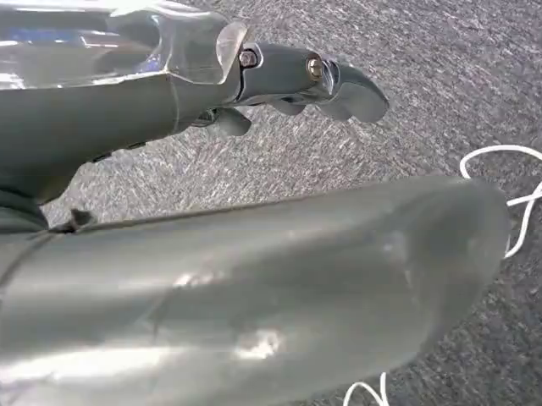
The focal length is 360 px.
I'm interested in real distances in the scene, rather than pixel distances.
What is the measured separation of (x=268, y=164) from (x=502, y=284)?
0.493 metres

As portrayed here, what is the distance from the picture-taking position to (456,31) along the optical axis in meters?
0.609

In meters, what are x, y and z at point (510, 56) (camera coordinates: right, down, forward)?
(0.394, -0.242, 0.568)

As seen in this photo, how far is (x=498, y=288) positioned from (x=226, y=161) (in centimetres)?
59.7

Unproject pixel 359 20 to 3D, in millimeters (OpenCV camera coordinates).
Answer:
(172, -354, 692)

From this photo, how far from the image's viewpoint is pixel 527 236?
21.69 inches

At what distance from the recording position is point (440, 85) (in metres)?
0.621

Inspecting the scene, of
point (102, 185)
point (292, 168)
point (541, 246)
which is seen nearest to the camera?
point (541, 246)

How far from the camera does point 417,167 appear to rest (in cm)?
64.0

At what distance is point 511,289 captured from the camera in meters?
0.561

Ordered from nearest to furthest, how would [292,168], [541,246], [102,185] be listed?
[541,246], [292,168], [102,185]

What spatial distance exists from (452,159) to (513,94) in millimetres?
138

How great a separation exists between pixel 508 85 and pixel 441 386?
1.731 ft

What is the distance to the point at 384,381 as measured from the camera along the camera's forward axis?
0.654 meters

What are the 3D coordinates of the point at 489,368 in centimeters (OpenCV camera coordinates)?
(36.4, 27.6, 57.5)

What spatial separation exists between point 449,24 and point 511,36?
0.104 meters

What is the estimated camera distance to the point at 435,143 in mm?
624

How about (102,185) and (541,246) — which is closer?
(541,246)

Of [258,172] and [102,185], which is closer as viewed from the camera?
[258,172]

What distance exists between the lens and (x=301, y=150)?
75.1cm

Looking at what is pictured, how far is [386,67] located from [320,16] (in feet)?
0.599

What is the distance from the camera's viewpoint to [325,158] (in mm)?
725

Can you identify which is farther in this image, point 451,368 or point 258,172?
point 258,172
